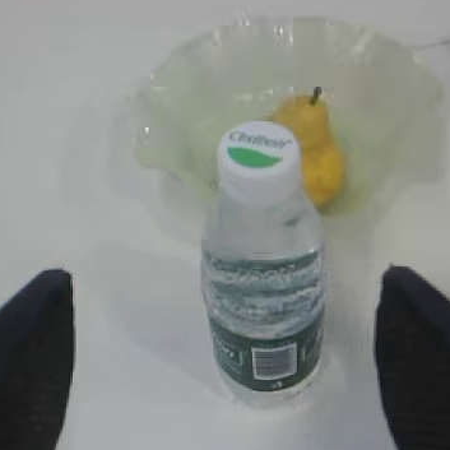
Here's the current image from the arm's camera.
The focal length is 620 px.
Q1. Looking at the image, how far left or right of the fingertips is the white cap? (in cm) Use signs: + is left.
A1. -1.4

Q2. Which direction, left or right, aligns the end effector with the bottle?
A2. right

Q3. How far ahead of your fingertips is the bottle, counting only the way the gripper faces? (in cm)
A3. 12.3

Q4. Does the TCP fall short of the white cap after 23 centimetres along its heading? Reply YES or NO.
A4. NO

